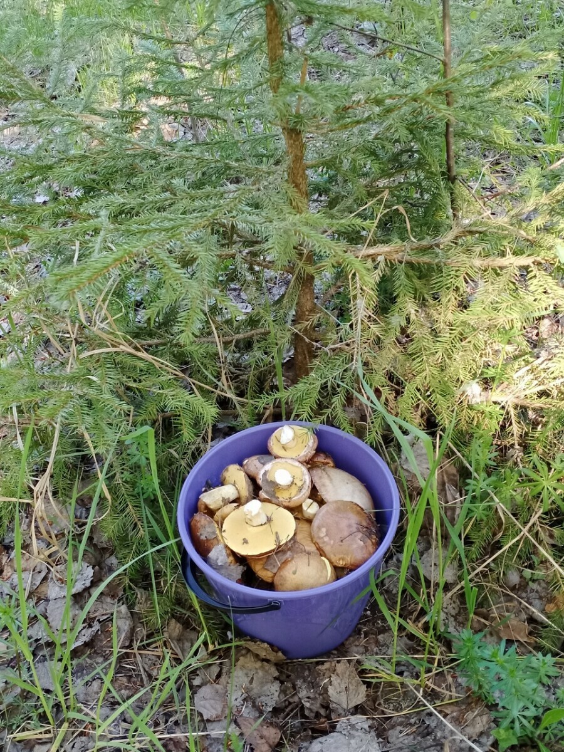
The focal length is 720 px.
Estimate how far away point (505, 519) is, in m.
0.940
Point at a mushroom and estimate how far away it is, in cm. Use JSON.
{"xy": [258, 529], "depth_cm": 86.1}
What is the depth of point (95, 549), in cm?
104.6
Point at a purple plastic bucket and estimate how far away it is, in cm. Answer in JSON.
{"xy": [294, 608], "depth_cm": 83.9}
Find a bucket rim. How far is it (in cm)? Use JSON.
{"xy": [311, 590], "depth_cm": 80.6}
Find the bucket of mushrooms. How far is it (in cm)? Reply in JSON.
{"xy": [288, 532], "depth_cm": 86.5}
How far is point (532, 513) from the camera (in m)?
0.928
